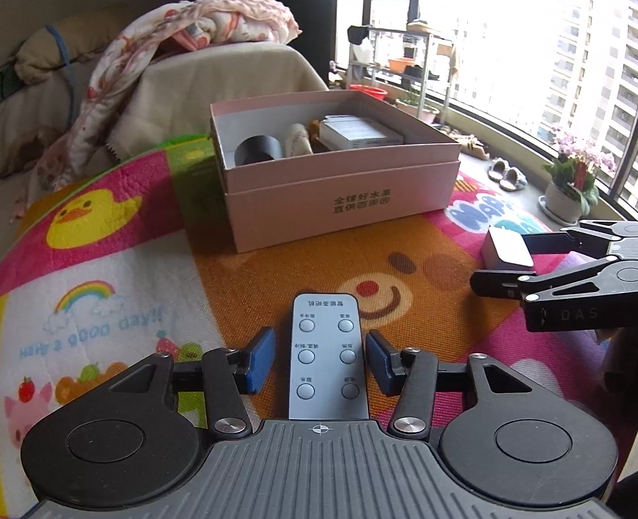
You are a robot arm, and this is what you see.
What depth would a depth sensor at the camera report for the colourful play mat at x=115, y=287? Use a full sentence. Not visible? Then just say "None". The depth of the colourful play mat at x=115, y=287 is 18.9 centimeters.
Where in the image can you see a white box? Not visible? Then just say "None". x=358, y=133
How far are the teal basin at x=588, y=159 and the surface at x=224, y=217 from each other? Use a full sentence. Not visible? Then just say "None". None
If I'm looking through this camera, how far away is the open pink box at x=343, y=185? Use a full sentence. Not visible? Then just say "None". From the viewpoint of this photo, the open pink box at x=343, y=185 is 21.2 centimeters away.
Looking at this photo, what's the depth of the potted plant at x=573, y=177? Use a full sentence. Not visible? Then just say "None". The range from the camera to the potted plant at x=573, y=177 is 111.6 centimeters.
